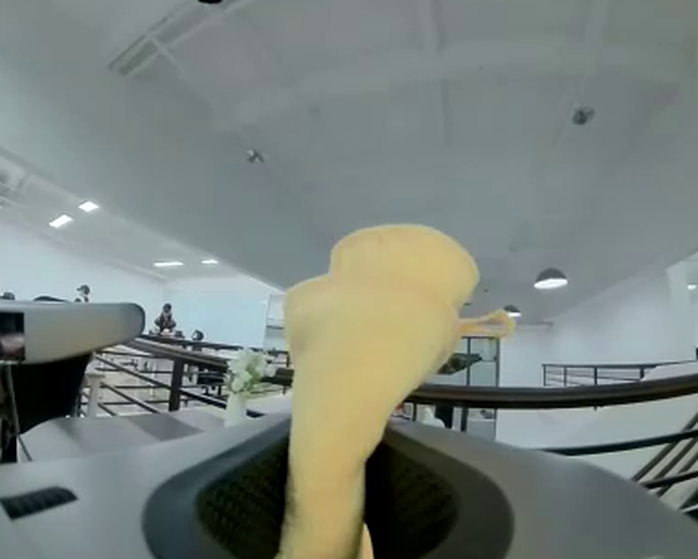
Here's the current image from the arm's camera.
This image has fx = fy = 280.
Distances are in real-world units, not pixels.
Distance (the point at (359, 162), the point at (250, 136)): 1.42 m.
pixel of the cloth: (359, 381)
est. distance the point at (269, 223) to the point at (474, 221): 3.29 m.
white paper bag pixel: Not in this picture.
